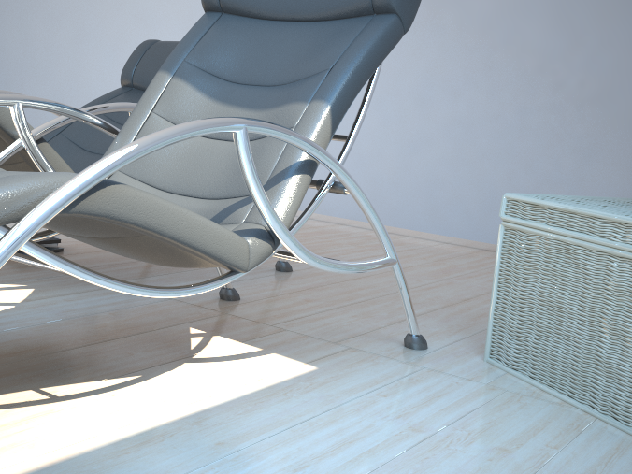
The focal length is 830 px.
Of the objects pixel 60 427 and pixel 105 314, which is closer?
pixel 60 427

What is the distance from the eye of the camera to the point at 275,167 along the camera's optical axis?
204 cm

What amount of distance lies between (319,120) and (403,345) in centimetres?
86

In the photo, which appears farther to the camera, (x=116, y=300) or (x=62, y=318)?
(x=116, y=300)

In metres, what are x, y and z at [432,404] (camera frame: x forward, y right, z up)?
(2.08, 0.29, -0.42)

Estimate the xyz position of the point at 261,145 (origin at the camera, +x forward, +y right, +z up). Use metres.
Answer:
(2.13, -0.14, 0.24)

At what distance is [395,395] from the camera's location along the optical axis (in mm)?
2115

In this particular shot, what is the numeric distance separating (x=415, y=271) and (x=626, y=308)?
6.16 ft

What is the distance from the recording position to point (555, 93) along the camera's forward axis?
4.41 m

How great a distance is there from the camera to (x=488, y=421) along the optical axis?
1990mm

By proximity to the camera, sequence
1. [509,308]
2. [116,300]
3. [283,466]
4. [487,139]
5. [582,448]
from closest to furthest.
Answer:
[283,466], [582,448], [509,308], [116,300], [487,139]

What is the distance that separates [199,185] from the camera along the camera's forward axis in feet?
7.16

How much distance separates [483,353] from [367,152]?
2.70 metres

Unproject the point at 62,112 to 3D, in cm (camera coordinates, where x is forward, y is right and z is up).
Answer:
(227, -69, 34)

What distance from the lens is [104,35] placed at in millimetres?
6403

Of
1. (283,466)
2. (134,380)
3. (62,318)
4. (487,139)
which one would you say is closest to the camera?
(283,466)

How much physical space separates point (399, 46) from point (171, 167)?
298cm

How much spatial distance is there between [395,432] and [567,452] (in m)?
0.38

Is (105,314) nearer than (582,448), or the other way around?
(582,448)

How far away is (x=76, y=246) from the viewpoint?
12.3ft

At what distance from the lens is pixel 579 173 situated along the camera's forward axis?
4.37 metres

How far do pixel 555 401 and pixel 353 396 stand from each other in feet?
1.78

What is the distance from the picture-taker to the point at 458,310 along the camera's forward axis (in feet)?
10.3
